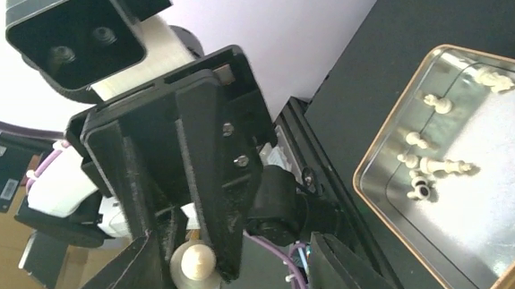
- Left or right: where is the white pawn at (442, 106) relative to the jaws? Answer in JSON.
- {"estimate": "right"}
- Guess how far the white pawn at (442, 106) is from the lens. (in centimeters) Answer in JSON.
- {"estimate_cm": 37.8}
